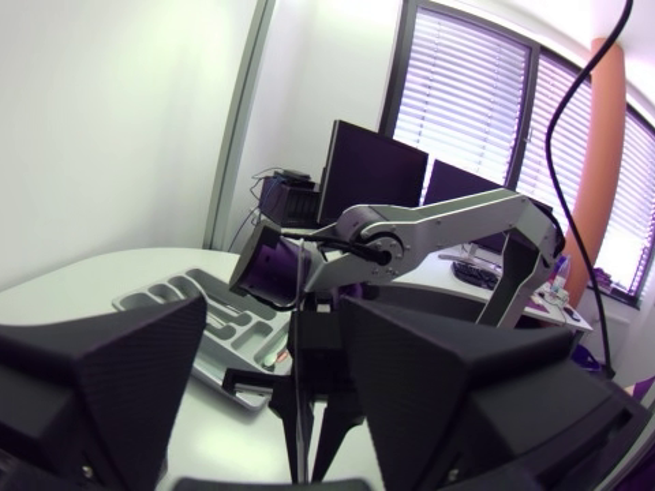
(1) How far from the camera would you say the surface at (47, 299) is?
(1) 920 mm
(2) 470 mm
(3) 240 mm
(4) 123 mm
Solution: 2
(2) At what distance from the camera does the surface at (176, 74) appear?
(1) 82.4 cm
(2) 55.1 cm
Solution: 1
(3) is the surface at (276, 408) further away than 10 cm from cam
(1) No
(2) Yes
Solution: 2
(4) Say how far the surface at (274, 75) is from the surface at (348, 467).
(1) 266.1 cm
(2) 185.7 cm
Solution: 2
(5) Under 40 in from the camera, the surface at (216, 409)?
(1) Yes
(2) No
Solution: 1
